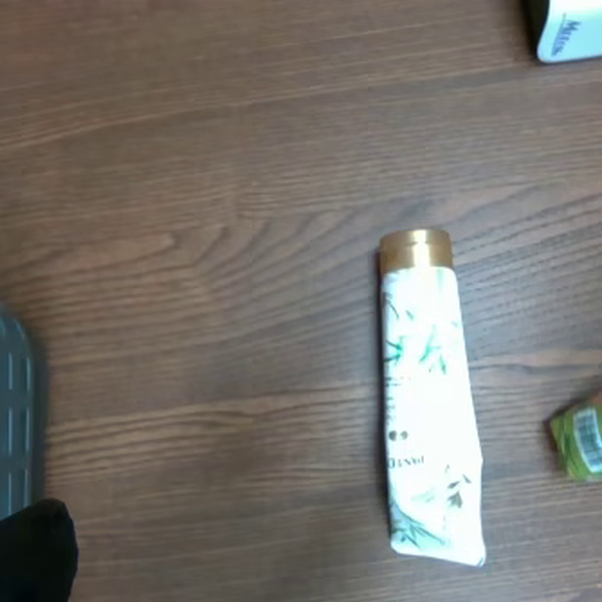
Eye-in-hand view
Can you estimate how wide the white plastic tube near (429,415) actually is?
=> 2.1 inches
So how long's the white plastic tube near (429,415)?
=> 7.9 inches
i need the depth for the white plastic tube near (429,415)
=> 14.0 inches
